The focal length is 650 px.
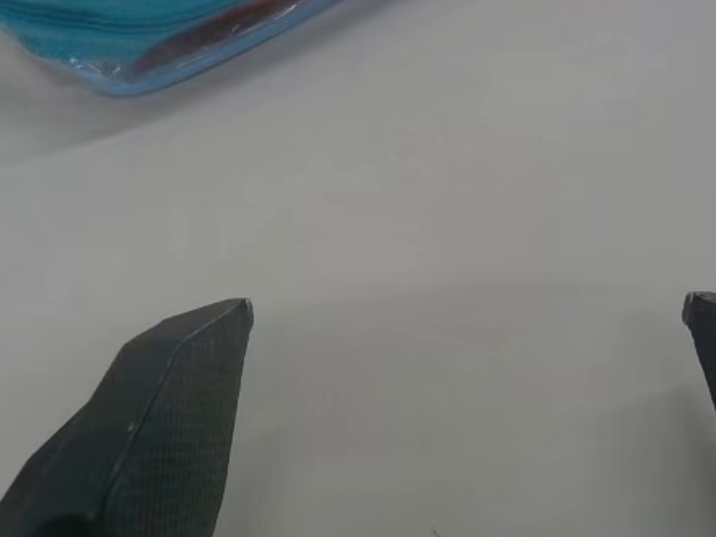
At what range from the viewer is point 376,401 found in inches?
4.48

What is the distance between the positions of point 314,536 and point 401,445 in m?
0.02

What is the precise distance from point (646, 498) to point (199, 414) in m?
0.07

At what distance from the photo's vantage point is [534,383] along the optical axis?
109 millimetres

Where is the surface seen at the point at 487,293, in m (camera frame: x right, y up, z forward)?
(0.025, -0.005, 0.124)

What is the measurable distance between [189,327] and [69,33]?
109mm

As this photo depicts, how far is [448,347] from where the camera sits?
4.66 inches

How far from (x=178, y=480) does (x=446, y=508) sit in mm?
47

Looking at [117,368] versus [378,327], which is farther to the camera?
[378,327]

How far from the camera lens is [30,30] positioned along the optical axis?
0.16 meters

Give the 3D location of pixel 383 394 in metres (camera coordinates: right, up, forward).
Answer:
(0.005, -0.023, 0.114)

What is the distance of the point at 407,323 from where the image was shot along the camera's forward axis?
0.12 meters

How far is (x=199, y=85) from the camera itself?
182 millimetres

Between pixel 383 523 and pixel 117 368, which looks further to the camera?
pixel 383 523

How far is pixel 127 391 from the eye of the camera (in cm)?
6.9

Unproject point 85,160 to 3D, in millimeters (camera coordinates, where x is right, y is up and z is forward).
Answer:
(-72, 29, 173)

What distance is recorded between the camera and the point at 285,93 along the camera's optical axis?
0.580 feet

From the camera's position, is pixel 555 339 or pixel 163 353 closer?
pixel 163 353

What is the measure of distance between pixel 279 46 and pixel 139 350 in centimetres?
13.3

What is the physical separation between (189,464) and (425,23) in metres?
0.15

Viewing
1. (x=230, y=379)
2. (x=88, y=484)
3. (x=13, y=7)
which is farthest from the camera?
(x=13, y=7)

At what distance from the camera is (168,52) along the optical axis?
0.17 m

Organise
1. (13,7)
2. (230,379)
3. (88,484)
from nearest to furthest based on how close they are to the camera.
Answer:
(88,484) → (230,379) → (13,7)
